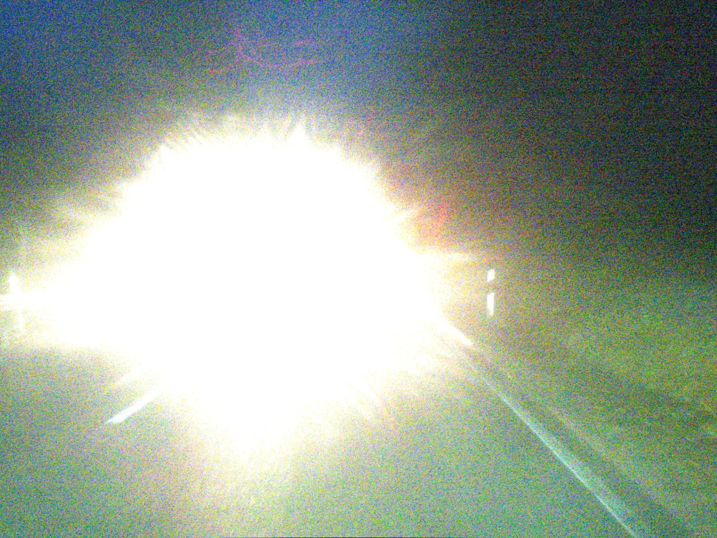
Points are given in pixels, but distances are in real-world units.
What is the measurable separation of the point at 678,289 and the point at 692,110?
6.80m

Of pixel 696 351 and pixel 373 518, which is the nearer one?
pixel 373 518

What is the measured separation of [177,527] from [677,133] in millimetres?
24729

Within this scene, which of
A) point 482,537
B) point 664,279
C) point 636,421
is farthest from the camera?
point 664,279

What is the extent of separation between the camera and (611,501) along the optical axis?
9.13 m

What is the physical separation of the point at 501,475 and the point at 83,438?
3.37 m

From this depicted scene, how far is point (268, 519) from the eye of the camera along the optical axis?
840 centimetres

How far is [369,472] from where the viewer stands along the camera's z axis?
10.4 metres

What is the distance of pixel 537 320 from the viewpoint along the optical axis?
27.6 metres

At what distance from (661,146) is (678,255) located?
928 centimetres

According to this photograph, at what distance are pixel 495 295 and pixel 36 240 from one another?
29.1ft

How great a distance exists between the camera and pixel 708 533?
7982mm

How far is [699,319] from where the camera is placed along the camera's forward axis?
59.7ft

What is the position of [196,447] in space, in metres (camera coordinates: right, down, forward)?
(-1.20, 1.31, 11.35)

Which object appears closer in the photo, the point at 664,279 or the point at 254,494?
the point at 254,494

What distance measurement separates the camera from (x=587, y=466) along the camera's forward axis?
1066 cm

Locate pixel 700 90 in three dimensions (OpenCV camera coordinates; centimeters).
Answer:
(645, -334, 2901)

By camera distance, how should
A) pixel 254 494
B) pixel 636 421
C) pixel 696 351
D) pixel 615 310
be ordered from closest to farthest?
1. pixel 254 494
2. pixel 636 421
3. pixel 696 351
4. pixel 615 310

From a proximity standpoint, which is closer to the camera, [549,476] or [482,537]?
[482,537]

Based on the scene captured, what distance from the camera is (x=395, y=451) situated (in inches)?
452

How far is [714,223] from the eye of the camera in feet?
88.0

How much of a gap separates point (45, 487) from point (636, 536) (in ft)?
12.0

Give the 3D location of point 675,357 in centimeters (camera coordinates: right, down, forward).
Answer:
(345, 95, 1675)
